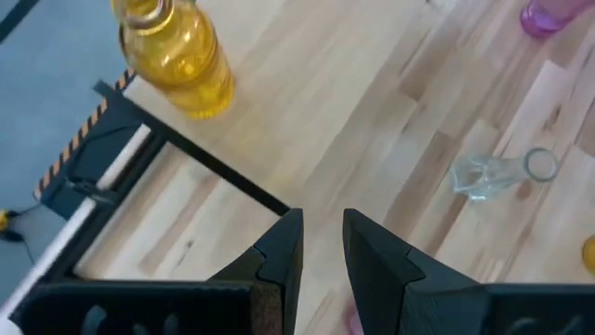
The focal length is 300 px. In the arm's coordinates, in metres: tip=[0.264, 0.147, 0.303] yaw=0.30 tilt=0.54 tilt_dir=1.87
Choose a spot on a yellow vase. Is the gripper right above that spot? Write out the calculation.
Yellow vase: pixel (172, 51)
Going straight down, the gripper lands at: (307, 226)
Error right in the image ~ -0.094 m
Error up in the image ~ 0.111 m
Image right, in the arm's axes = (cos(yaw), sin(yaw)) = (cos(0.30), sin(0.30)) = (0.955, 0.296)
Image up, in the arm's axes = (-sin(yaw), cos(yaw)) = (-0.296, 0.955)
Move = error right * image right + error up * image up = -0.094 * (0.955, 0.296) + 0.111 * (-0.296, 0.955) = (-0.123, 0.078) m
Target = tip + move = (0.264, 0.147) + (-0.123, 0.078) = (0.141, 0.225) m
Distance to move = sqrt((-0.123)**2 + 0.078**2) = 0.146 m
Lined up (within 0.02 m)? 0.146 >= 0.02, so no
